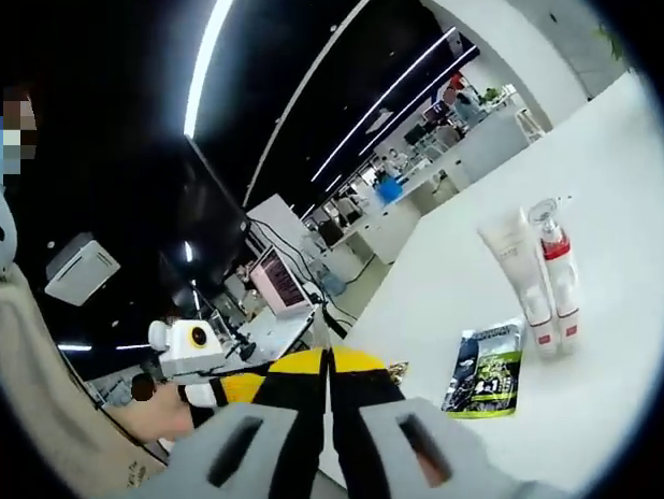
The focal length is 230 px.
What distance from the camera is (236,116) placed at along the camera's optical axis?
222.7 centimetres

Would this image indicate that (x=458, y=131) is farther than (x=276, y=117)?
Yes

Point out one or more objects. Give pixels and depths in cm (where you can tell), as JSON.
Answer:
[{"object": "white tube", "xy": [515, 271], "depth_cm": 19.3}, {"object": "red collar", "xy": [557, 248]}]

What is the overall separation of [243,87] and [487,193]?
2.475 meters

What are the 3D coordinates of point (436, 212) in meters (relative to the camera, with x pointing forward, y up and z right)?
(1.033, 0.183, 0.523)

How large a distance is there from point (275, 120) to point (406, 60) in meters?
2.932

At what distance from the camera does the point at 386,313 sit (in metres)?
0.627

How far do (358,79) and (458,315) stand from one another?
3995 mm

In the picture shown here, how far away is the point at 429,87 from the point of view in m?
4.234

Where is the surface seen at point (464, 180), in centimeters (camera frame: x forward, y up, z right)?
(191.6, 69.1, 133.8)

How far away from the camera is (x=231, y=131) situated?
2.408 metres

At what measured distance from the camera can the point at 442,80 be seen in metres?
4.074

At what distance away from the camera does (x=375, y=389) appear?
0.219 ft

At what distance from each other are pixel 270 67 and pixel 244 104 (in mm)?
564

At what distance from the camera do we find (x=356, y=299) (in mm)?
3096

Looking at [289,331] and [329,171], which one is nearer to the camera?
[289,331]

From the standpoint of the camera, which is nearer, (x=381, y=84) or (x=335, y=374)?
(x=335, y=374)

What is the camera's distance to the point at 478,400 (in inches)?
7.72
